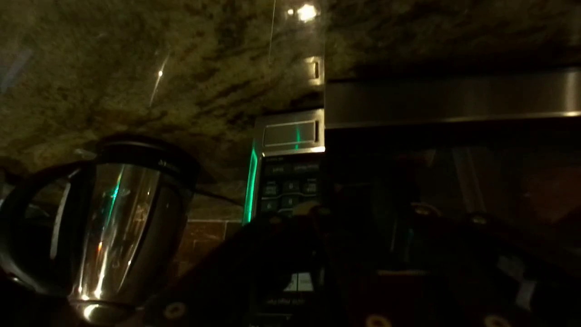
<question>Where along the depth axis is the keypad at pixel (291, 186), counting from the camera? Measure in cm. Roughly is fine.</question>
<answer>36 cm</answer>
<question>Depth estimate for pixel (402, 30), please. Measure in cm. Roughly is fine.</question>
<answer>32 cm</answer>
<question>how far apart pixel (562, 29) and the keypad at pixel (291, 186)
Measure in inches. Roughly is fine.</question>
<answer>12 in</answer>
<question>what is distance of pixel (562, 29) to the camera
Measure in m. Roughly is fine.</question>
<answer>0.31 m</answer>
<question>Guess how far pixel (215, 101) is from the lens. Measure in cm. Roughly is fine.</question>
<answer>41 cm</answer>
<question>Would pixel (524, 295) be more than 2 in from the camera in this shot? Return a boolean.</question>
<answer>true</answer>
